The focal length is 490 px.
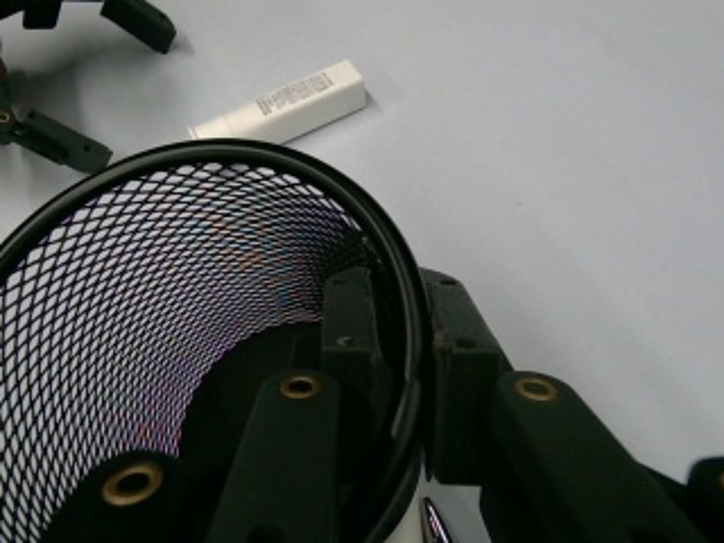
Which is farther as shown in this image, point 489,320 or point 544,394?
point 489,320

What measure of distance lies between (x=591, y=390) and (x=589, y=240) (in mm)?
64

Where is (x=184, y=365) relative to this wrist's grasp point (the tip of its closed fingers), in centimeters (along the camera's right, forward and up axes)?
(-7.1, 6.9, -2.9)

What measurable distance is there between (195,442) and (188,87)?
20.4 centimetres

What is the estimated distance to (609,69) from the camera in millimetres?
254

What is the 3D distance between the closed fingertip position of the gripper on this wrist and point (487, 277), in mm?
106

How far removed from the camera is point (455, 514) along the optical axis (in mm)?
168

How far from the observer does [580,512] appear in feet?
0.166

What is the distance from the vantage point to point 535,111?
246mm

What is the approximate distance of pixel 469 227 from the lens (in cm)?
22.0

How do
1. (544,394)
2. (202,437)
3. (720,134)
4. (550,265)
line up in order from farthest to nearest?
(720,134) → (550,265) → (202,437) → (544,394)

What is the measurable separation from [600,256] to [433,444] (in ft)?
0.519

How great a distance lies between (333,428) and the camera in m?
0.063

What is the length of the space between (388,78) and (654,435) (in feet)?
0.679

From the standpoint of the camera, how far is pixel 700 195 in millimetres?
216

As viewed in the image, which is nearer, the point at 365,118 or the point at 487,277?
the point at 487,277

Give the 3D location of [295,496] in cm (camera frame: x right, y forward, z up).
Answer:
(-0.7, 5.2, -2.4)

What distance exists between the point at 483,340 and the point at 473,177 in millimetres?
166

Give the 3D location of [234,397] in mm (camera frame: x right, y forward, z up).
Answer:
(-49, 185, -48)

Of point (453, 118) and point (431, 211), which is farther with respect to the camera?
point (453, 118)

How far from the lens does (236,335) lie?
192 mm

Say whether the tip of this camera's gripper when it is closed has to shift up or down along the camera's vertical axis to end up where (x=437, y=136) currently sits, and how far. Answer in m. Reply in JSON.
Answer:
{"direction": "up", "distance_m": 0.073}

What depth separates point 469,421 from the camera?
7.7 cm

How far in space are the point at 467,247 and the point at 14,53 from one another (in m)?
0.328

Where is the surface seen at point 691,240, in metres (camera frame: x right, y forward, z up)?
(0.135, 0.206, 0.013)

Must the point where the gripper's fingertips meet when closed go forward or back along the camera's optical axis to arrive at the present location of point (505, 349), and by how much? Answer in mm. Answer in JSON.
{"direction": "forward", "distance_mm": 80}

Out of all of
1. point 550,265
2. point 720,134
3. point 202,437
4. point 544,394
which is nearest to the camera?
point 544,394
